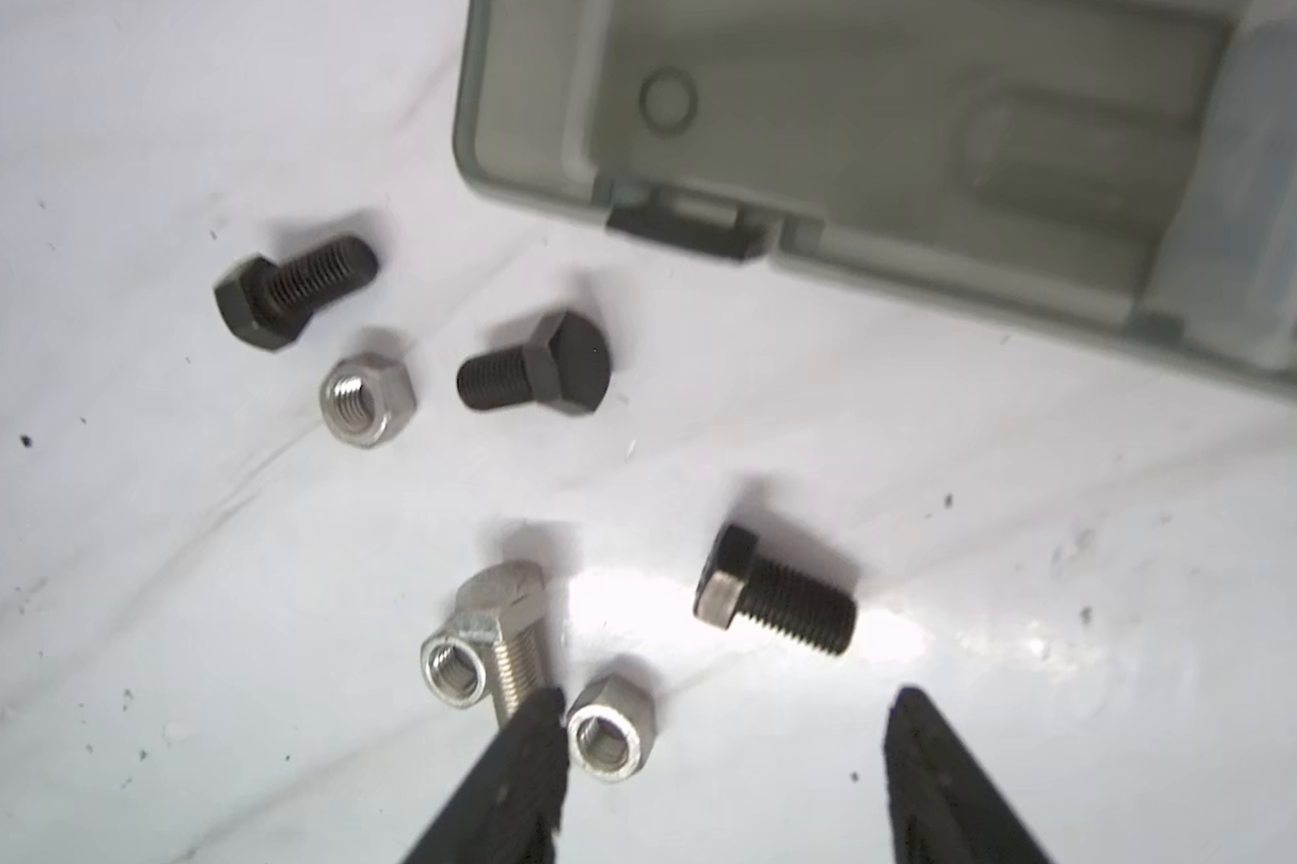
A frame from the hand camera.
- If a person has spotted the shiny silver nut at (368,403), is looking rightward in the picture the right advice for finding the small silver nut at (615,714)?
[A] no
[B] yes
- B
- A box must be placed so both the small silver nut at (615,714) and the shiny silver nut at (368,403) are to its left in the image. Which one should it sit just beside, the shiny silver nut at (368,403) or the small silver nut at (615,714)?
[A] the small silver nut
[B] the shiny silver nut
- A
